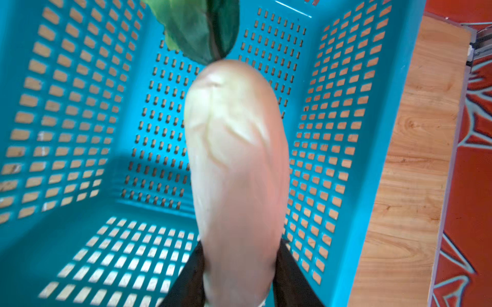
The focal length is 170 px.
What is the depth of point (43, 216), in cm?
13.7
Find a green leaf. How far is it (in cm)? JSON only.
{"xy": [200, 23], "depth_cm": 7.1}
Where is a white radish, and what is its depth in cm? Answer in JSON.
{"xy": [236, 141], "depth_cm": 6.5}
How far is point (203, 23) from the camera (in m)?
0.071
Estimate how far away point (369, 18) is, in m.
0.162
